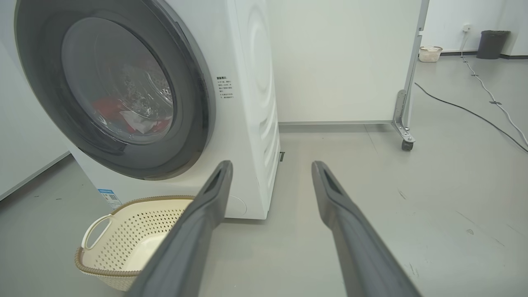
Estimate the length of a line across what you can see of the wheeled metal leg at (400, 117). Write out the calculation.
Real span ≈ 22.9 cm
Endpoints: (397, 97), (406, 150)
Apparent span = √((406 - 397)² + (150 - 97)²) = 54 px
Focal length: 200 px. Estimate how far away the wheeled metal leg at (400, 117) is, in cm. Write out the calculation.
Depth = focal length · real span / apparent span = 200 · 22.9 / 54 = 84.8 cm
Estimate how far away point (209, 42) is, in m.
0.363
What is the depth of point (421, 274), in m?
0.428
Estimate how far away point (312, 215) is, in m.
0.614
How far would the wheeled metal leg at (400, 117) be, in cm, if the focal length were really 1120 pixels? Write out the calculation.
Depth = focal length · real span / apparent span = 1120 · 22.9 / 54 = 475.0 cm
